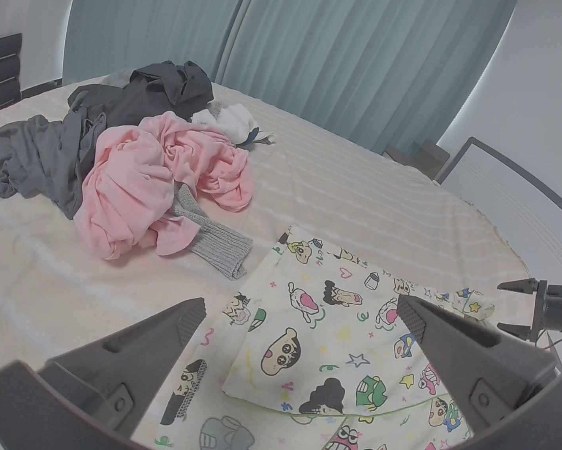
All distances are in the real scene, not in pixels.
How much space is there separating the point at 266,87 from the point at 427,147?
1336mm

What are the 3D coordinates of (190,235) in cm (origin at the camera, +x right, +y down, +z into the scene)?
(-10.7, 1.4, 23.5)

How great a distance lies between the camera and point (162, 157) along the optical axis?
0.221 meters

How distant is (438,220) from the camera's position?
653mm

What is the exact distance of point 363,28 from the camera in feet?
2.761

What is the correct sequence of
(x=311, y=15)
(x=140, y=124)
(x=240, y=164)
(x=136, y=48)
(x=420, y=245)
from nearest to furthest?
(x=140, y=124) → (x=240, y=164) → (x=420, y=245) → (x=311, y=15) → (x=136, y=48)

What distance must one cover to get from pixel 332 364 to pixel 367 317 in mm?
91

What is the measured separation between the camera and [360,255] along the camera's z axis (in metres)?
0.370

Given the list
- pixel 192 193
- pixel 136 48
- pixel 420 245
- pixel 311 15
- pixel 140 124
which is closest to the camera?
pixel 140 124

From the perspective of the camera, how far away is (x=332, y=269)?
318mm

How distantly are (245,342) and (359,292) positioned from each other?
18.6cm

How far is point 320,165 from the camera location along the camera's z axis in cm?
61.8

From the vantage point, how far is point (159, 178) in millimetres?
212

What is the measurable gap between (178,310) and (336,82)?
1455 millimetres

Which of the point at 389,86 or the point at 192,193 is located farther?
the point at 389,86

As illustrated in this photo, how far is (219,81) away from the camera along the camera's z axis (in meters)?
1.132

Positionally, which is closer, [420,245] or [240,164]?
[240,164]

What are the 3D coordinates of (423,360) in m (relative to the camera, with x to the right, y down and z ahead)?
(0.198, 0.203, 0.228)

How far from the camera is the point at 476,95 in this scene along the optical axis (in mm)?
917

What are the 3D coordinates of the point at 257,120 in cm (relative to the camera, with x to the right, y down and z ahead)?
(-9.5, -39.0, 70.8)

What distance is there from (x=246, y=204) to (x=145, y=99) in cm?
22.5

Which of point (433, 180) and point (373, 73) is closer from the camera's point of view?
point (373, 73)

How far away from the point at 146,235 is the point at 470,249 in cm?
88.3
